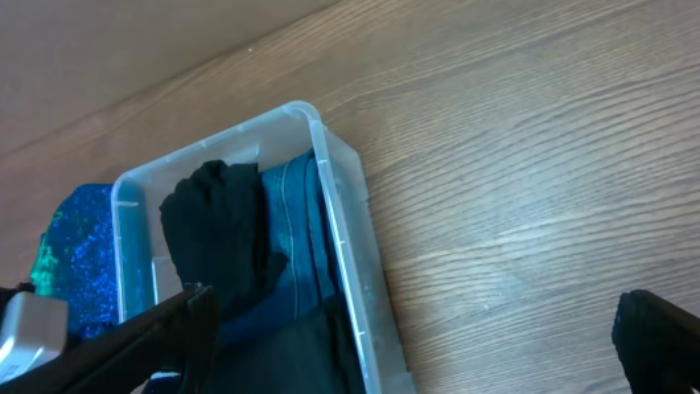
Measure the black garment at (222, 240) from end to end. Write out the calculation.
Physical size ≈ 16.6 cm
Opposite edges: (200, 168), (244, 311)
Size in pixels = sqrt((244 - 200)^2 + (311 - 168)^2) = 150 px
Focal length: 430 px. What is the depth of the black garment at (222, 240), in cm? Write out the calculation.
Depth = focal length * physical size / size in pixels = 430 * 16.6 / 150 = 47.6 cm
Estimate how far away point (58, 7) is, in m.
0.517
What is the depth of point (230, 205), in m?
0.463
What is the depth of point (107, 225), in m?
0.596
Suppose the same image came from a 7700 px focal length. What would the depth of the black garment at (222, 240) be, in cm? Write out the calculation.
Depth = focal length * physical size / size in pixels = 7700 * 16.6 / 150 = 852.1 cm
